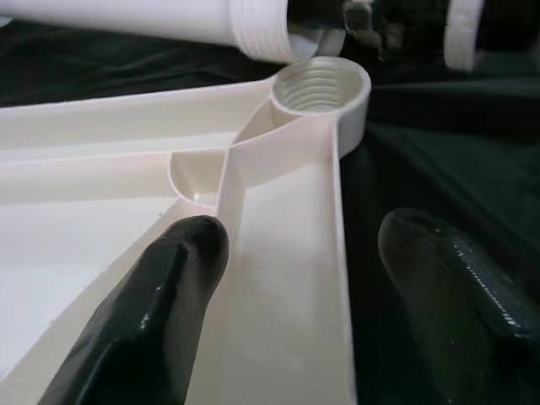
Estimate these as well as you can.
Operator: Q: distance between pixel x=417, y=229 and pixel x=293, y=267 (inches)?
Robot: Around 3.1 in.
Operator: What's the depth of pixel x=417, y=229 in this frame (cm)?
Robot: About 8.5 cm.
